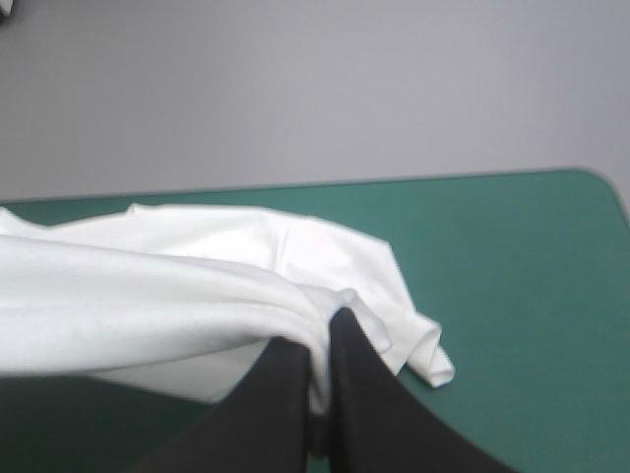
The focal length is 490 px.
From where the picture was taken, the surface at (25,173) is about 50.1 centimeters away.
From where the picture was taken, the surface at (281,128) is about 51.4 centimeters away.
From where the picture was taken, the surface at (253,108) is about 52.9 centimeters away.
